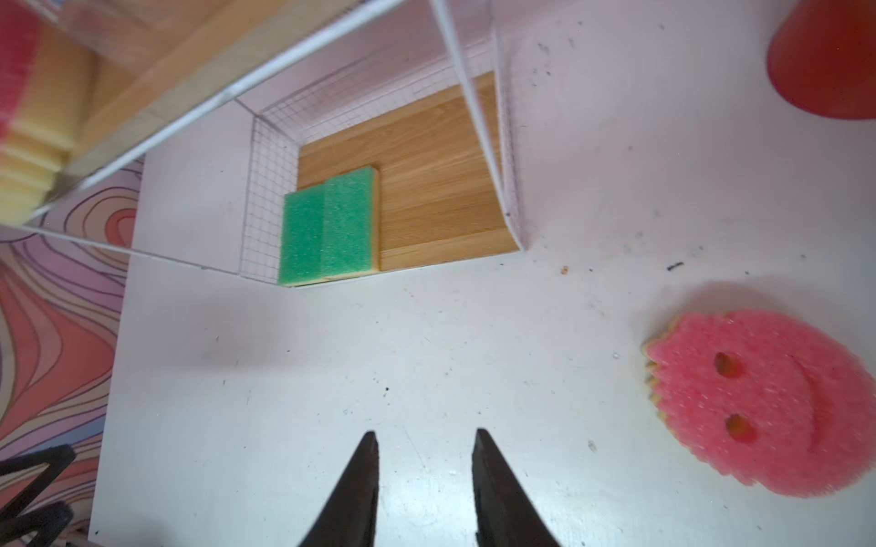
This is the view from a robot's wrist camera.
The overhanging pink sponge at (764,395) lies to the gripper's right.
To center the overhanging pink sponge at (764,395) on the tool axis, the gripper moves 0.207 meters right and 0.058 meters down.
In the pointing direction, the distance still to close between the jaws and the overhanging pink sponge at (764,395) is 0.075 meters.
